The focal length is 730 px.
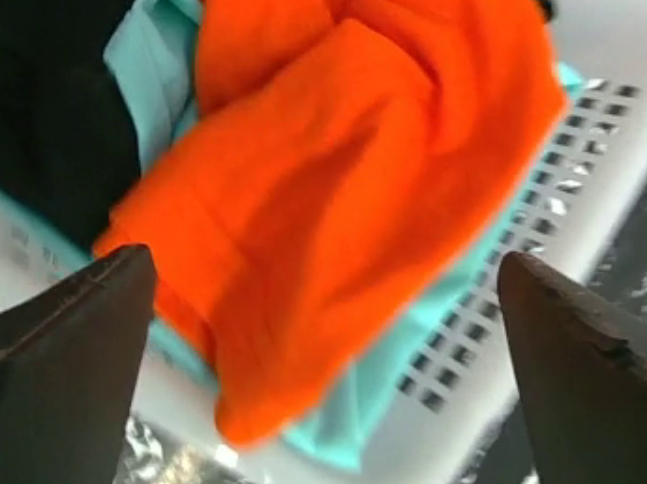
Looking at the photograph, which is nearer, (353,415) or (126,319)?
(126,319)

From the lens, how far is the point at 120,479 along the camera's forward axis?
1.041 feet

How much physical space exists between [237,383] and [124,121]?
78 millimetres

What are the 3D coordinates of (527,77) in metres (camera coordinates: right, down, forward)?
(0.062, -0.050, 0.218)

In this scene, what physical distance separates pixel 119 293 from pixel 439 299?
0.567ft

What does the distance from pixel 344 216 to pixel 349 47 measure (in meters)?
0.05

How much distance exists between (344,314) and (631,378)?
12.5 centimetres

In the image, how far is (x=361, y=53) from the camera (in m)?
0.21

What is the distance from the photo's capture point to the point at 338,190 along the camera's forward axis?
0.20 meters

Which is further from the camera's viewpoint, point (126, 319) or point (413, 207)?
point (413, 207)

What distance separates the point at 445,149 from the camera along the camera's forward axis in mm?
219

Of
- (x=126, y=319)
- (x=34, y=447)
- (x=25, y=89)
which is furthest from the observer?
(x=25, y=89)

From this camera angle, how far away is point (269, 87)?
0.20m

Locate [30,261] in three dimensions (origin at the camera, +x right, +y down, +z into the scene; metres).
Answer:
(-0.072, 0.005, 0.182)

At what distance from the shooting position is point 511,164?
0.22 metres

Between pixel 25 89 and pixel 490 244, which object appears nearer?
pixel 25 89

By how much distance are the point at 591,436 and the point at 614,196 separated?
20.9 centimetres

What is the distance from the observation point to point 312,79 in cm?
20.4

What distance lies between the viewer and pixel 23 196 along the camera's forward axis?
18.8 cm

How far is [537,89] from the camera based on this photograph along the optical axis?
8.54 inches

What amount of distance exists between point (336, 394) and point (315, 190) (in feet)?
0.23

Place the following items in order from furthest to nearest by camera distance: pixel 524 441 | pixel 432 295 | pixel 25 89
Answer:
1. pixel 524 441
2. pixel 432 295
3. pixel 25 89

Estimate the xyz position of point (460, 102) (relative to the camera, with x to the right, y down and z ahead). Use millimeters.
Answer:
(41, -42, 218)
